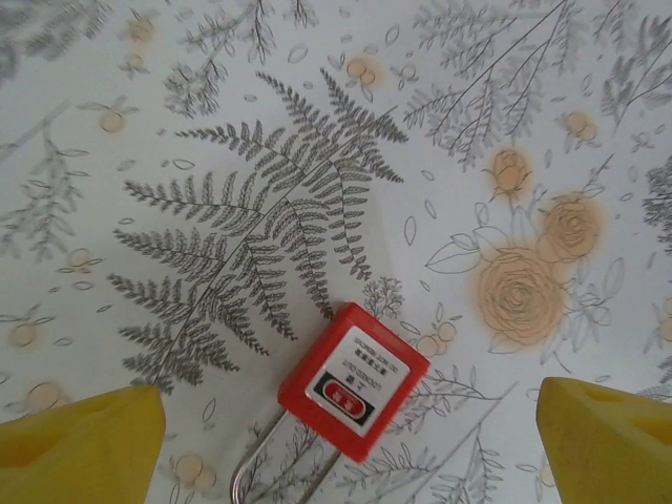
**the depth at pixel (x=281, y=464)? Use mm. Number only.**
160

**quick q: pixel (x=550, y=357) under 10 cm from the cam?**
No

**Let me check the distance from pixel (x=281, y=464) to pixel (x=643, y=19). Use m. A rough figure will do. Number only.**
0.27

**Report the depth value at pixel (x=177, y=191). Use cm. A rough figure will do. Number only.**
17

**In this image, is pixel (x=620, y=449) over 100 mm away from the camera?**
No

